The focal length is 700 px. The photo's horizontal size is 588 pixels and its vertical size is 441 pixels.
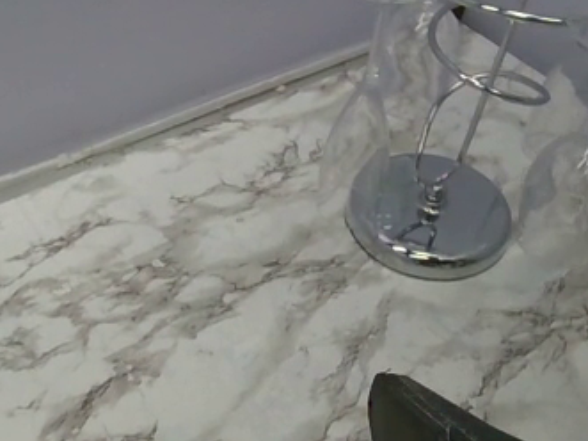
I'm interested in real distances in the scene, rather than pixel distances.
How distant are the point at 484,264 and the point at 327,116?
241 mm

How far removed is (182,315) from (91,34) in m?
0.278

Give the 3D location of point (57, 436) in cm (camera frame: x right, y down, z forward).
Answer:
(-17.2, 15.6, 47.8)

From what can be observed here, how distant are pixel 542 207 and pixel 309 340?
19.6 cm

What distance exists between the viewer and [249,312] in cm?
57.6

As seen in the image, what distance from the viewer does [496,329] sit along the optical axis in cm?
58.8

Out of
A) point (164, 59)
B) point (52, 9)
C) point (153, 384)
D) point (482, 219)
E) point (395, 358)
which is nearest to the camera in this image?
point (153, 384)

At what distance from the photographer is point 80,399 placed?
1.644ft

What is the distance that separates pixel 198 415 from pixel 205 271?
14.2cm

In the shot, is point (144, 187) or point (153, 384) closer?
point (153, 384)

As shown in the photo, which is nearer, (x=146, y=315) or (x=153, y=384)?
(x=153, y=384)

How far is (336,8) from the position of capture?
82.8 cm

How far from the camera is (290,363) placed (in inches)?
21.40

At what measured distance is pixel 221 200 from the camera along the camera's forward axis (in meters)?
0.667

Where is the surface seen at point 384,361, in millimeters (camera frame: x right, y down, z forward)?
(71, 112, 554)

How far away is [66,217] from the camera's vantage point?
63.3cm

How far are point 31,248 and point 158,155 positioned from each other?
16.7 centimetres

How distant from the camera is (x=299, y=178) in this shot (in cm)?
69.7

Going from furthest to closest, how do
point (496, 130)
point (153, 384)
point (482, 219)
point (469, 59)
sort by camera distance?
point (469, 59) > point (496, 130) > point (482, 219) > point (153, 384)

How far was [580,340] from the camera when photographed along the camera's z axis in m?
0.588

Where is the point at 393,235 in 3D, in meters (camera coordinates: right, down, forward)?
(0.085, 0.015, 0.630)

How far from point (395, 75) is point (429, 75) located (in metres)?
0.048

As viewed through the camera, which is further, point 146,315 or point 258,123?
point 258,123
